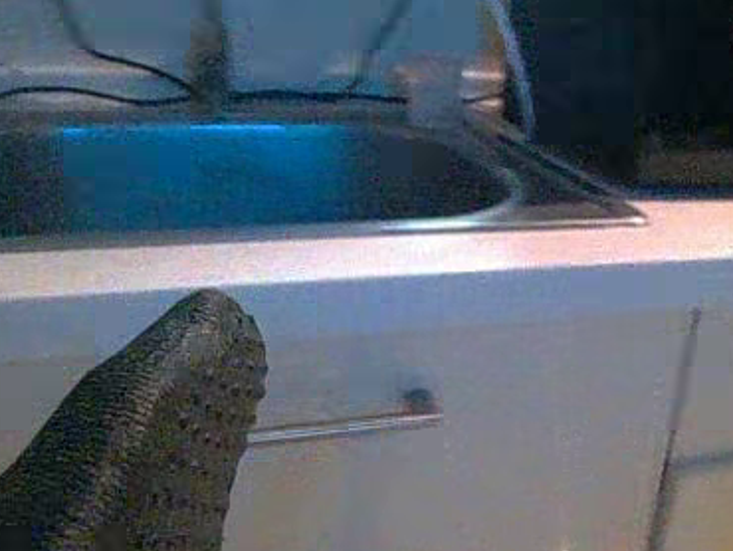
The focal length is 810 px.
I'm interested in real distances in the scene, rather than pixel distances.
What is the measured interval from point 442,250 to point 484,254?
25 millimetres

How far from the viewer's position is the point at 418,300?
0.45 m

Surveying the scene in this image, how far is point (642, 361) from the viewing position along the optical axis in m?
0.51

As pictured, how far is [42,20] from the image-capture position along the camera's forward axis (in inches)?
32.65

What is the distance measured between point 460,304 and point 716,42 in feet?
1.13

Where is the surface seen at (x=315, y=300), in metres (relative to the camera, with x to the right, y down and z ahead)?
(-0.026, 0.013, 0.431)

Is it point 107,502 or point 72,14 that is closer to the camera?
point 107,502

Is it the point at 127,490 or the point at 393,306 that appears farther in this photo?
the point at 393,306

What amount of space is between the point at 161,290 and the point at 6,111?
488mm

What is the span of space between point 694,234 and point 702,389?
107mm

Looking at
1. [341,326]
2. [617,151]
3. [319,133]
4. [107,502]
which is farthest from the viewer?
[319,133]

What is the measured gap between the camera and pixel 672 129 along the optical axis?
593 mm

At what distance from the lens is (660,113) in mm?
589

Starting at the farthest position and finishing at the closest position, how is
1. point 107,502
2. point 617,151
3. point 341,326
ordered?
point 617,151
point 341,326
point 107,502

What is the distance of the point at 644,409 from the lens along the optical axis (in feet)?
1.72

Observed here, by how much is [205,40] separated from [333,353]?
0.52m

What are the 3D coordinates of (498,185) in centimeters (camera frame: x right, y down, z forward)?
(11.0, -7.5, 65.5)

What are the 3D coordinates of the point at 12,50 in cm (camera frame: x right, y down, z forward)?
(-35.2, -22.6, 83.8)

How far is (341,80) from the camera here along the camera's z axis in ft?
3.04

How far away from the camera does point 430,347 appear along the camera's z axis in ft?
1.53

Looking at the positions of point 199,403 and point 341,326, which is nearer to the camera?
point 199,403

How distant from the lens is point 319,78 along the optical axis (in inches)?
36.25

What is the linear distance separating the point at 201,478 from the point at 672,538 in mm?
578
